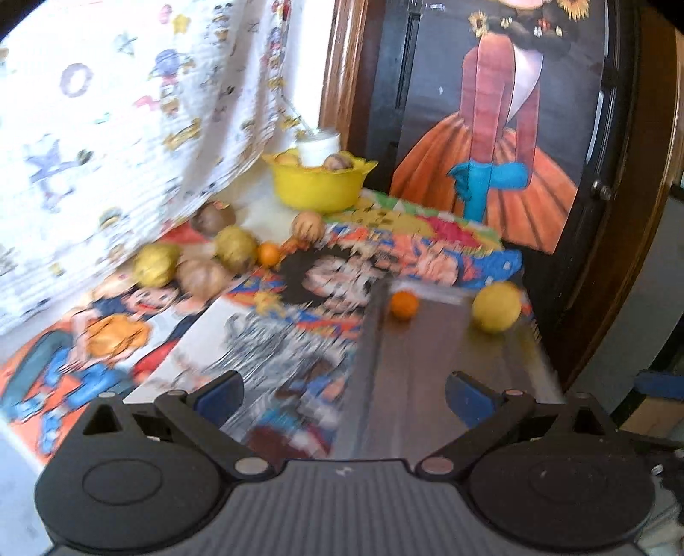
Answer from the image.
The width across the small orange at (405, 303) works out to 3.2 cm.
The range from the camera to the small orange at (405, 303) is 34.4 cm.
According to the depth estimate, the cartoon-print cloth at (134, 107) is 22.4 cm from the camera.
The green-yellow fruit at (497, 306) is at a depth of 32.2 cm.
